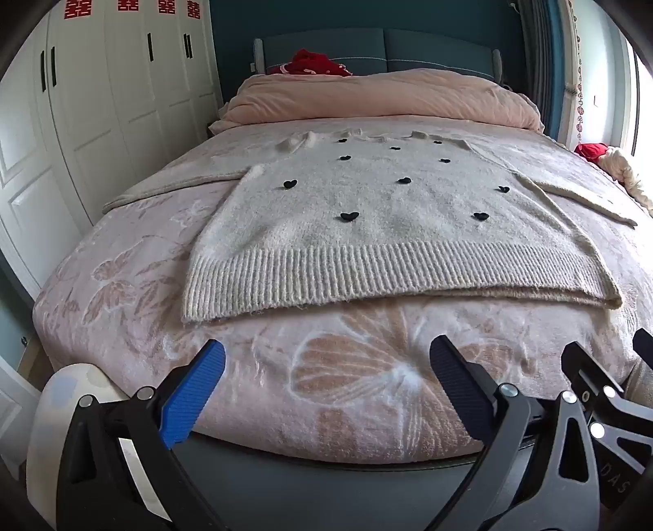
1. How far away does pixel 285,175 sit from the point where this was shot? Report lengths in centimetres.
35.9 centimetres.
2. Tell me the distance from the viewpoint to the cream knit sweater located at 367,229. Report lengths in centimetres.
22.7 centimetres.
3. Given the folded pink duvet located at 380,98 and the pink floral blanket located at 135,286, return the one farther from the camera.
The folded pink duvet.
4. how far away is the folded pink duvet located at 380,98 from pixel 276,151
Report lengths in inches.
25.1 inches.
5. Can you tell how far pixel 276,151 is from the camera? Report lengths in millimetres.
471 millimetres.
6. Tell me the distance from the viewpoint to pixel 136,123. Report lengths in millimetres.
872 millimetres.
